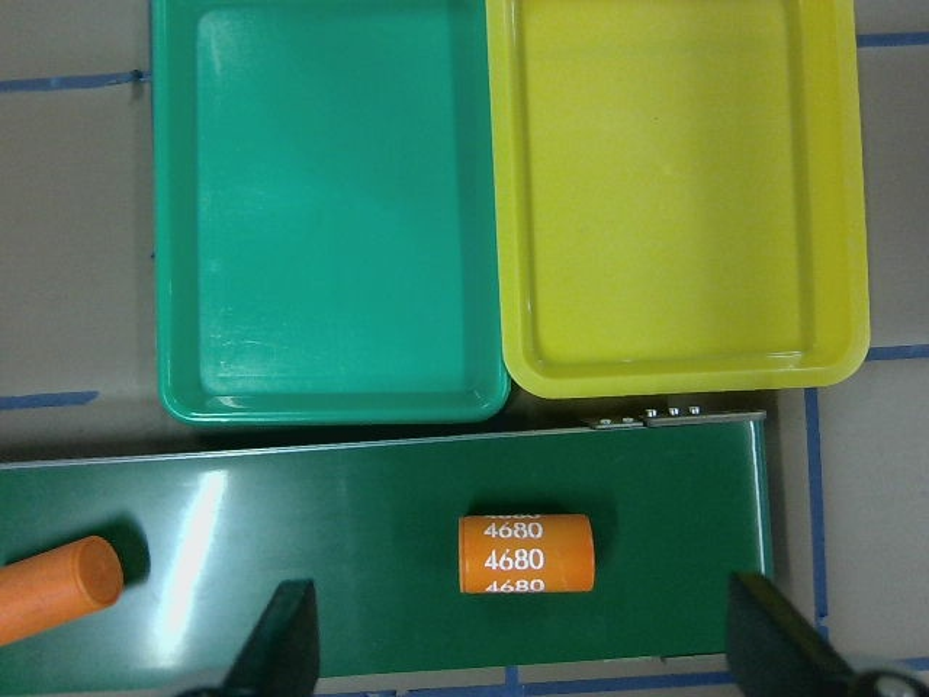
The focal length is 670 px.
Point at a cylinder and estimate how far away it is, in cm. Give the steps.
Location: (508, 552)
Edges: (459, 553), (594, 553)
Size in the image = 594 − 459 = 135 px
Physical size ≈ 8.4 cm
Distance = focal length × physical size / size in the image = 670 × 8.4 / 135 = 41.7 cm
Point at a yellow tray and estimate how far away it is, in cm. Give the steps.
Location: (678, 137)
Edges: (497, 200), (861, 184)
Size in the image = √((861 − 497)² + (200 − 184)²) = 364 px
Physical size ≈ 26.4 cm
Distance = focal length × physical size / size in the image = 670 × 26.4 / 364 = 48.6 cm
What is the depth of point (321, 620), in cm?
44.0
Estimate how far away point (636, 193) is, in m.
0.510
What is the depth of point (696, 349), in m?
0.512
